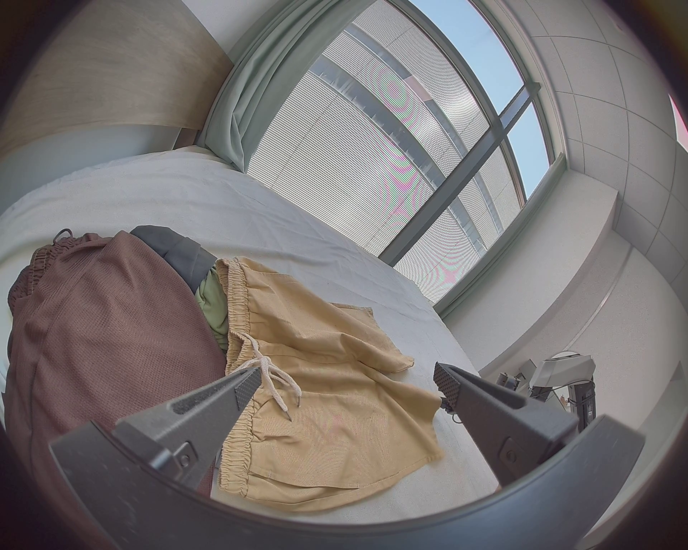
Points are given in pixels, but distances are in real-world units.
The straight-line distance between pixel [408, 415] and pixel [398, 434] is two inches.
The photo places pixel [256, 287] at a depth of eleven inches.
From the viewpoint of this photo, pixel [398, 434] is eleven inches away.
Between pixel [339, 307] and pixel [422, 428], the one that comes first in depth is pixel [422, 428].
